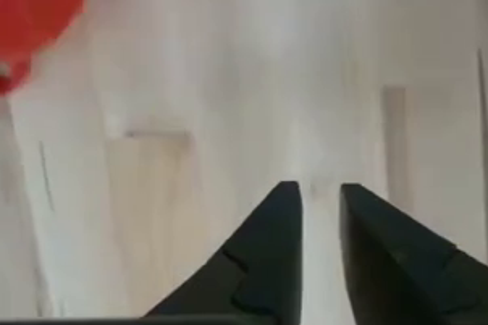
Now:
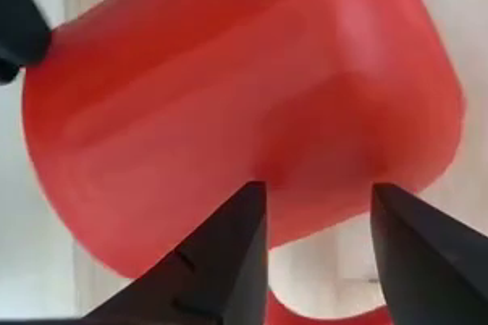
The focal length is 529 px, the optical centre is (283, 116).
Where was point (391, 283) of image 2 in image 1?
on the gripper
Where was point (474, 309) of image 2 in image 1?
on the gripper
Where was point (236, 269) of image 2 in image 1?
on the gripper
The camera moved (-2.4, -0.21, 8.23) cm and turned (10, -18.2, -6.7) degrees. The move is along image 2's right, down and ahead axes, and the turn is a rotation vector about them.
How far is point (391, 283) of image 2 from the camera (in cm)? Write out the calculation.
In image 1: it moves with the camera, so can't triangulate
Estimated depth ≈ 9.6 cm
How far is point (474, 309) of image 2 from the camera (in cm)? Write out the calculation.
In image 1: it moves with the camera, so can't triangulate
Estimated depth ≈ 6.6 cm
